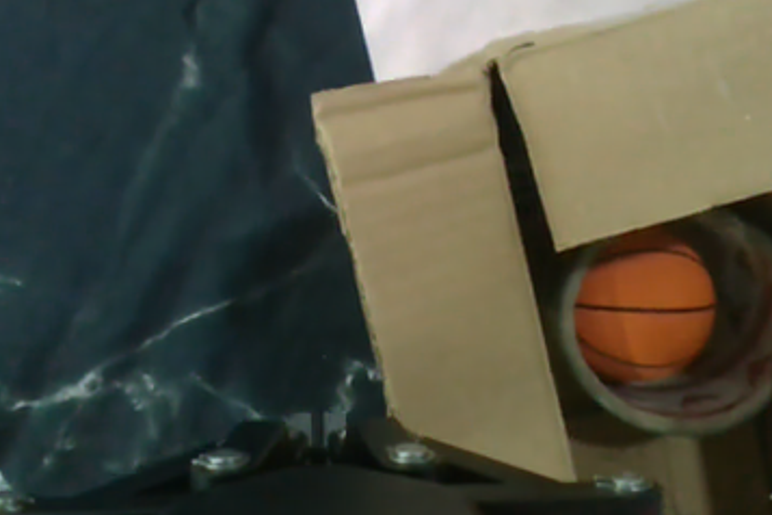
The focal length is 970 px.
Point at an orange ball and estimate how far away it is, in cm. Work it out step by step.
Position in the image: (647, 299)
Edges: (576, 306), (714, 306)
Span in the image = 714 - 576 = 138 px
Physical span ≈ 5.2 cm
Depth = focal length × physical span / span in the image = 970 × 5.2 / 138 = 36.6 cm
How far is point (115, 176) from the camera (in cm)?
41.2
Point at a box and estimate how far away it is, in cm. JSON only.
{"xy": [757, 96], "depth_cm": 28.0}
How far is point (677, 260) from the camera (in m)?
0.364
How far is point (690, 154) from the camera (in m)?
0.275
